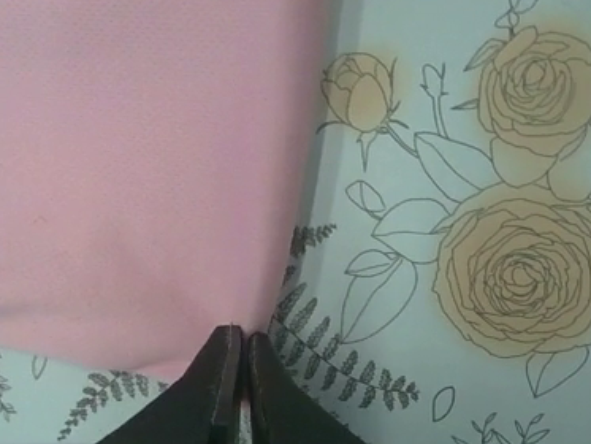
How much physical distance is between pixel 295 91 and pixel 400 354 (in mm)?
68

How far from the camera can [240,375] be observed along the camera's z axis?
11.6cm

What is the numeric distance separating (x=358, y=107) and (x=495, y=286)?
0.173 ft

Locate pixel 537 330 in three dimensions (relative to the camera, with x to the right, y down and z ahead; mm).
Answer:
(56, 25, 145)

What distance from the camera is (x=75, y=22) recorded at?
156 millimetres

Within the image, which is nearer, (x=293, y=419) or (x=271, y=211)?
(x=293, y=419)

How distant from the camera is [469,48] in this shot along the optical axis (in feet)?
0.483

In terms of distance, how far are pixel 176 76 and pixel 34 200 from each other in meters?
0.050

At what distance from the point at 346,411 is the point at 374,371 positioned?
0.012 metres

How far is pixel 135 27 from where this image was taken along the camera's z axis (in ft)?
0.506

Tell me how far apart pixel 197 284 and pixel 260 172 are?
32 millimetres

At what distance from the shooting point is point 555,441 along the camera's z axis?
14.5 cm

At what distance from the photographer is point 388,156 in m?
0.151

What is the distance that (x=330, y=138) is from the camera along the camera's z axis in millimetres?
153

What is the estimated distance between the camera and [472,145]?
147mm

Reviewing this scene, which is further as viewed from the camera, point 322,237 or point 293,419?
point 322,237

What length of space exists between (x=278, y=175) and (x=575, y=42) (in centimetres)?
7.2

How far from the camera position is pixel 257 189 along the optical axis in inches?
5.99

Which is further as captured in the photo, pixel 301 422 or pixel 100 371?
pixel 100 371

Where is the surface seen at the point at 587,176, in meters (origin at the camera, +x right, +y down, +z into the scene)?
(0.064, -0.010, 0.143)

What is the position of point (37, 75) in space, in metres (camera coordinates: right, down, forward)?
(-0.067, -0.038, 0.159)
